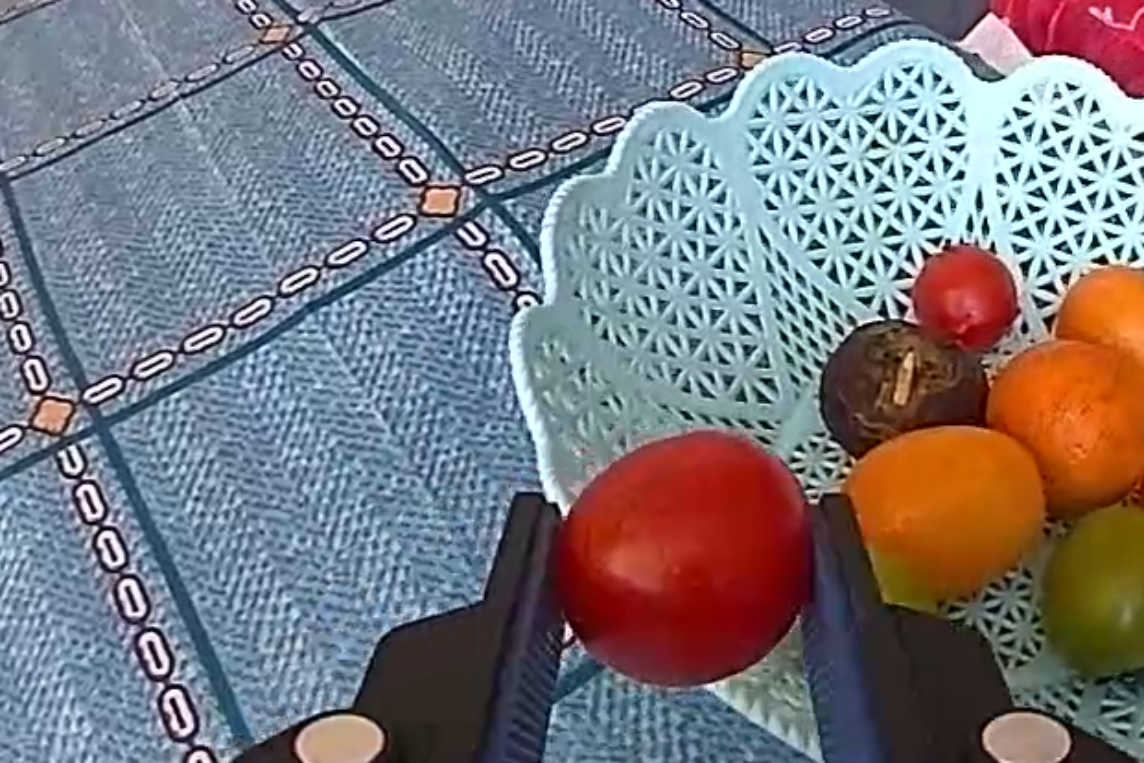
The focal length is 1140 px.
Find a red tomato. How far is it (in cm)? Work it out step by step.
Location: (680, 566)
Edges: (557, 558), (811, 558)
Size in pixels = 811 - 557 = 254 px
Physical size: about 2.6 cm
Distance from the camera = focal length * physical size / size in pixels = 1140 * 2.6 / 254 = 11.7 cm
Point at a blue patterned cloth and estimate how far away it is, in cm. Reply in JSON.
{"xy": [24, 400], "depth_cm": 27.1}
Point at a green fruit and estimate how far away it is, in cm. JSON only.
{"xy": [1120, 574], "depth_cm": 20.3}
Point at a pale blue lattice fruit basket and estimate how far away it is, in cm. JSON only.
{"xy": [732, 242], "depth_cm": 28.7}
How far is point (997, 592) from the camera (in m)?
0.231
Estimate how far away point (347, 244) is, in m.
0.318
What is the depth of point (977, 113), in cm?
30.7
